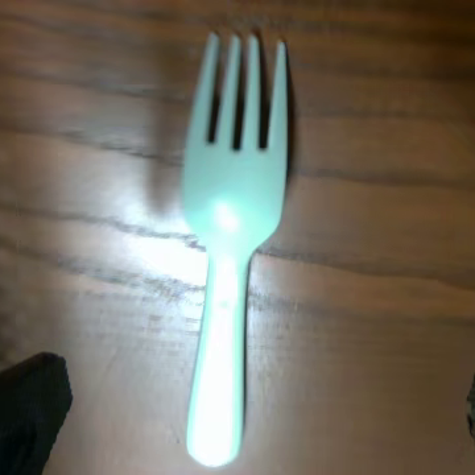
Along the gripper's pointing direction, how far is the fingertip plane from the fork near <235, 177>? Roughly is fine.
0.03 m

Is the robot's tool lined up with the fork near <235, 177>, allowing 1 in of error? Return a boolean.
false

